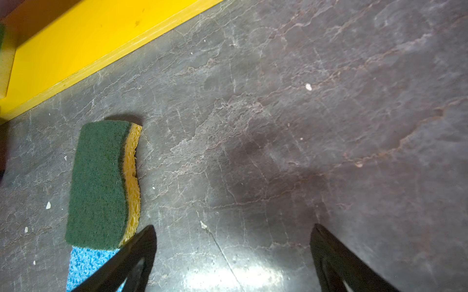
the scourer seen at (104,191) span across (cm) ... 6.7
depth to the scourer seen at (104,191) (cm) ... 15.1
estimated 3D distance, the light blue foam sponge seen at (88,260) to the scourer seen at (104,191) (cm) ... 6.5
